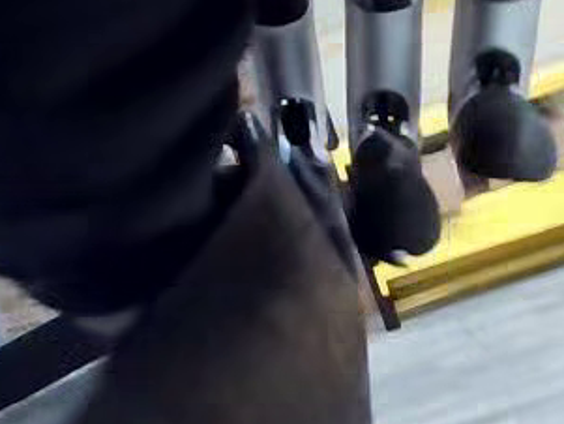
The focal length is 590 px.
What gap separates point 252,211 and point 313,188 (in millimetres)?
31

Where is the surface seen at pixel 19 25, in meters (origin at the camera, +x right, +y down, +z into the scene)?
(-0.028, -0.020, 0.062)

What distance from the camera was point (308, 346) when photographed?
3.53 inches

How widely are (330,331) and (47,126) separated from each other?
52 mm

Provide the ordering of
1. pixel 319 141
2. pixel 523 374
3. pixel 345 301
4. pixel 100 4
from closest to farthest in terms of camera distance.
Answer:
pixel 100 4 < pixel 345 301 < pixel 319 141 < pixel 523 374

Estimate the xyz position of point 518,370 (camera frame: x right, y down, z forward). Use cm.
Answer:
(44.4, 29.5, 112.2)

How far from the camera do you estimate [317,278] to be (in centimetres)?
9.7

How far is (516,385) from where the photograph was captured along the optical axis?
3.561 ft

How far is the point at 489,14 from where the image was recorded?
120 millimetres

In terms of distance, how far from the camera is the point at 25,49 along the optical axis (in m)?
0.064

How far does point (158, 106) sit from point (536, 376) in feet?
3.823

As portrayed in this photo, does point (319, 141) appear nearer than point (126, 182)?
No

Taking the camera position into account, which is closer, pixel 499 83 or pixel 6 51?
pixel 6 51

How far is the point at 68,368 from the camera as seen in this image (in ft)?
0.354

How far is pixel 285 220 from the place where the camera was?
97 millimetres

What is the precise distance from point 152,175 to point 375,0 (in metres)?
0.069

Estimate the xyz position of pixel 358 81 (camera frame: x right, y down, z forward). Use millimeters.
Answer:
(19, -32, 142)

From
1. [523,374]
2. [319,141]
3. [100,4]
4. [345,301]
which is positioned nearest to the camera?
[100,4]

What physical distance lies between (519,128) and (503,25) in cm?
2.4

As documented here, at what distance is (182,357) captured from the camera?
0.078 meters

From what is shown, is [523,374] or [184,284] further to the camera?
[523,374]

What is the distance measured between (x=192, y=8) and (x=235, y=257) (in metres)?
0.037

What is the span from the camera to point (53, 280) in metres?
0.087
